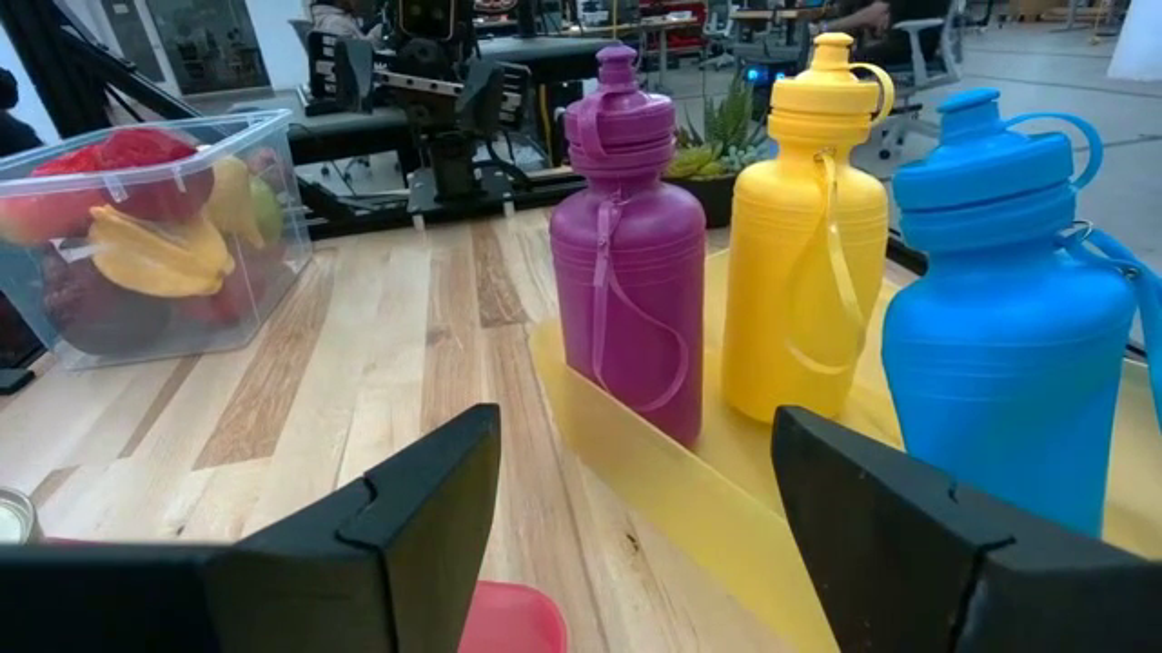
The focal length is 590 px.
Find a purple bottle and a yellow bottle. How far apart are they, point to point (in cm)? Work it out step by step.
Purple bottle: at (627, 227), depth ≈ 24.9 cm
Yellow bottle: at (808, 220), depth ≈ 26.9 cm
Gap across the image ≈ 8.5 cm
Depth gap = 26.9 - 24.9 = 2.0 cm
Total distance = √(gap across the image² + depth gap²) = √(8.5² + 2.0²) = 8.7 cm
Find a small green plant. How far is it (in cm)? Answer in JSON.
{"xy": [719, 151], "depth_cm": 59.1}
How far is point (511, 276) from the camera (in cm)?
55.5
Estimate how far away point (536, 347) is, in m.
0.324
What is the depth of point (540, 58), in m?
1.165
